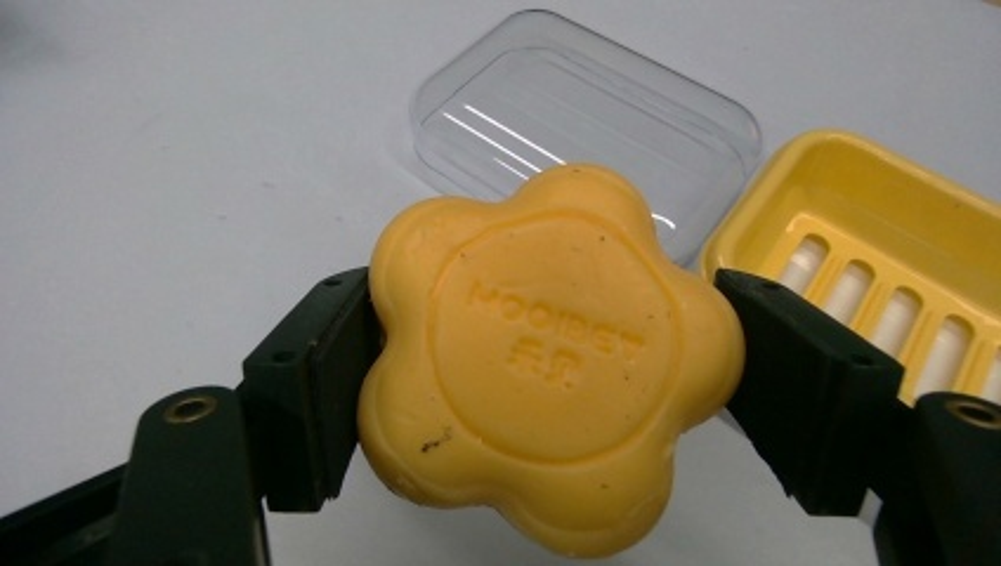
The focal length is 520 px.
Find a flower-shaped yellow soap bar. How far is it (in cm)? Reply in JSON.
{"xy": [560, 357], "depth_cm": 7.1}
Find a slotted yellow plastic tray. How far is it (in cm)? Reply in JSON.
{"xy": [848, 225], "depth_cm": 19.2}
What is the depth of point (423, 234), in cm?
7.6
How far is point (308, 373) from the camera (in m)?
0.068
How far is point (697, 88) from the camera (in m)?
0.244
